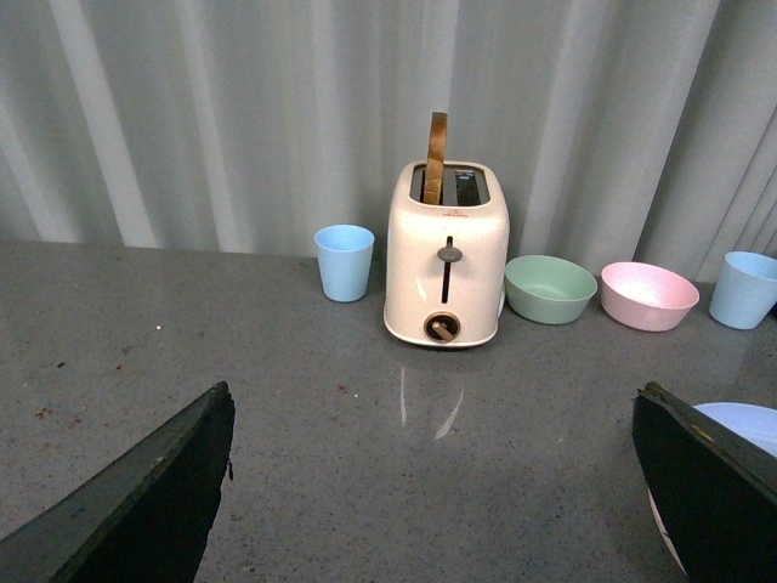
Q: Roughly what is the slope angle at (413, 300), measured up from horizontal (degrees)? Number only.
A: 90
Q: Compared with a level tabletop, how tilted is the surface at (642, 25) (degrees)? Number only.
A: 83
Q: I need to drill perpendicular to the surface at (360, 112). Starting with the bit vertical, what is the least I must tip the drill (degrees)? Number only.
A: 87
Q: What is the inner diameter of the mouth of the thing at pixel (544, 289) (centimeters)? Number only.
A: 12
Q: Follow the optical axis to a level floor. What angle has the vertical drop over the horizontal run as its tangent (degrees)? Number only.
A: 30
